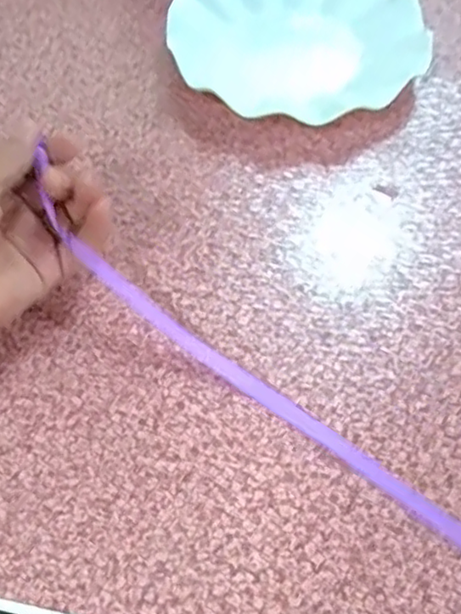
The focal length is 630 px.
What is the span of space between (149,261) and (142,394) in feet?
0.30

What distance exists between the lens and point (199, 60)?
45.7 cm

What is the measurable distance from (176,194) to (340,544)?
0.24 metres

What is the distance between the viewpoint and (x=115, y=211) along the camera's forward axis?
0.41m

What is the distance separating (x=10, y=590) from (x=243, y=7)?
0.43 meters

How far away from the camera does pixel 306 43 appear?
482mm

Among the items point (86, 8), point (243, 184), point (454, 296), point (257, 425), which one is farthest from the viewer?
point (86, 8)

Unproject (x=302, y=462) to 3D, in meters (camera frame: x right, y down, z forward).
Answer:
(0.037, 0.080, 0.320)

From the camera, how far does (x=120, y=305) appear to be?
0.37 metres

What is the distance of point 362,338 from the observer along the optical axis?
0.36 metres

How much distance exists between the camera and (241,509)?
1.000 feet

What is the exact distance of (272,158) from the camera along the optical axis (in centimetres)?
44.0

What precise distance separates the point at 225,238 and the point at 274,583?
209mm

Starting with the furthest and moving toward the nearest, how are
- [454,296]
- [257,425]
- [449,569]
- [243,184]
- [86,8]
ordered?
[86,8]
[243,184]
[454,296]
[257,425]
[449,569]

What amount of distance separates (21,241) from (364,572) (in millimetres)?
249

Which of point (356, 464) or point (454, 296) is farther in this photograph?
point (454, 296)

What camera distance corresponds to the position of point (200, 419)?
33.2 centimetres

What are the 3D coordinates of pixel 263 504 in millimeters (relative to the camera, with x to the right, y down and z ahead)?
(17, 98, 307)

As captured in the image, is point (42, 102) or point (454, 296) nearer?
point (454, 296)

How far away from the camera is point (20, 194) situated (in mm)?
357

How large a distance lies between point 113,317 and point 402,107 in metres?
0.26

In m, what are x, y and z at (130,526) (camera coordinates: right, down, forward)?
(-0.049, 0.108, 0.297)

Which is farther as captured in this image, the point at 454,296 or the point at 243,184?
the point at 243,184
